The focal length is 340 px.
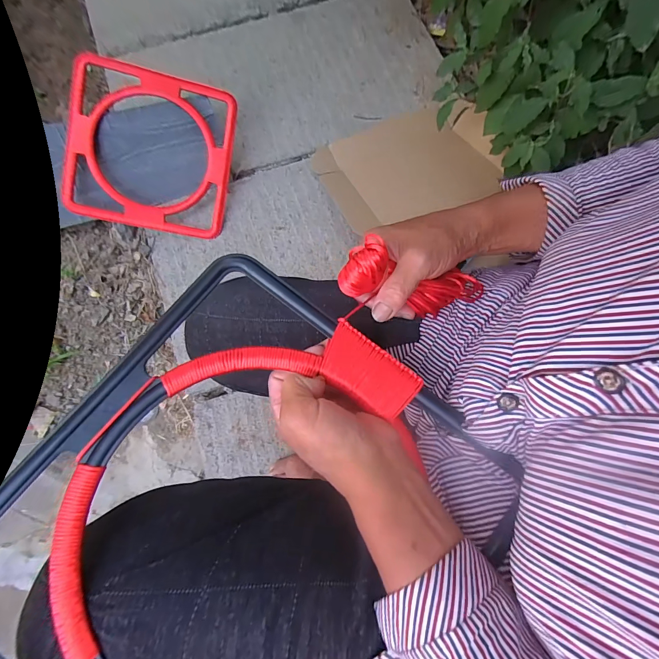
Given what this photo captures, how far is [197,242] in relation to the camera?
2.635 ft

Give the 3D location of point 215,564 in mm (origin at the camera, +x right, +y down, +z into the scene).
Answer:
(-85, 176, 258)

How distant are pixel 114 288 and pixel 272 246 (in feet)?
1.224

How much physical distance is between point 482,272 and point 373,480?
0.836ft

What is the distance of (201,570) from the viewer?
0.830 ft

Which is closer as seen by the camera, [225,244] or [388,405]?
[388,405]

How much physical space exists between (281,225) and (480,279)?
568 millimetres

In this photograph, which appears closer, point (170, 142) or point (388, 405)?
point (388, 405)

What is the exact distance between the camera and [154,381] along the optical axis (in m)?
0.268

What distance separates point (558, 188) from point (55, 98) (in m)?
1.258

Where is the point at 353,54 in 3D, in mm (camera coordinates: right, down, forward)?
(63, -727, 910)

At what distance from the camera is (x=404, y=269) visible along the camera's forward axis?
0.918ft

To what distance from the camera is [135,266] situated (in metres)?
0.794

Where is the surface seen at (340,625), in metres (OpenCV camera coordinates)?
(0.008, 0.211, 0.245)

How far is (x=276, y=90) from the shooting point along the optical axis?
2.924ft

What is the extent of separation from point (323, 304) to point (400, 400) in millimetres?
138

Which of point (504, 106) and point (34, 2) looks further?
point (34, 2)

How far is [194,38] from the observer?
96.0 cm

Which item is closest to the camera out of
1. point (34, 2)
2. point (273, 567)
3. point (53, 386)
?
point (273, 567)

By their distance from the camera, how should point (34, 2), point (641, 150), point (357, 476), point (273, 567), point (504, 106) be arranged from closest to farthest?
1. point (357, 476)
2. point (273, 567)
3. point (641, 150)
4. point (504, 106)
5. point (34, 2)

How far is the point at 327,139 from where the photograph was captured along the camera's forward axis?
0.869 meters

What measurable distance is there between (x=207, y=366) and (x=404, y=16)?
113.5 centimetres

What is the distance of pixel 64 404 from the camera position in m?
0.796
